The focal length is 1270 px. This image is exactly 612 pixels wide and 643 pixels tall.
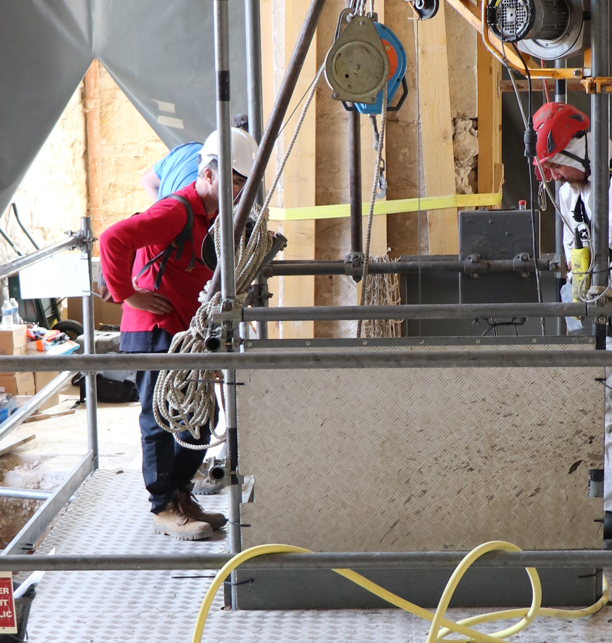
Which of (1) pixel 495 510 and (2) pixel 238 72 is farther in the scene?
(2) pixel 238 72

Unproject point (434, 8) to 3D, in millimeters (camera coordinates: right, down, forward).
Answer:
(498, -1204, 4916)

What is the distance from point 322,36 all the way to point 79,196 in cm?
551

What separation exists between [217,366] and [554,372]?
3.25 ft

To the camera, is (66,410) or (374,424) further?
(66,410)

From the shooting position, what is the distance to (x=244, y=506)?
3703mm

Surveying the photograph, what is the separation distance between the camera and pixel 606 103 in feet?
12.8

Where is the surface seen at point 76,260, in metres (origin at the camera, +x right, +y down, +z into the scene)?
(-1.23, -0.33, 7.08)

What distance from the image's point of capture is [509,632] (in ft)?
11.4

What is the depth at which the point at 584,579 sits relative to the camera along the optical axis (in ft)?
12.2

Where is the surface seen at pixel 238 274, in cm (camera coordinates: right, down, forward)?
(-20, -14, 389)

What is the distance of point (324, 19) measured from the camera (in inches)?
269

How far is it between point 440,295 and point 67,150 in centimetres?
607

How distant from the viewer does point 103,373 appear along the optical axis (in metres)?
7.87

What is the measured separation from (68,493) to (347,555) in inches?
78.7

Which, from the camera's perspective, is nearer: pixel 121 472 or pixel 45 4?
pixel 121 472

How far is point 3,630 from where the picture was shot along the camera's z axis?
3356 mm

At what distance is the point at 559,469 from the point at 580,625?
1.51 ft

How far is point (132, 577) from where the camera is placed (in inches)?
168

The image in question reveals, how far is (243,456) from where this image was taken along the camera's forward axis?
3689mm

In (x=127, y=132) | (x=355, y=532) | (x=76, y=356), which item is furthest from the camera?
(x=127, y=132)

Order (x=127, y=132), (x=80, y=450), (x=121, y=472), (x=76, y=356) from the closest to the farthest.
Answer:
1. (x=76, y=356)
2. (x=121, y=472)
3. (x=80, y=450)
4. (x=127, y=132)

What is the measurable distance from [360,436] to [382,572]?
0.44 m
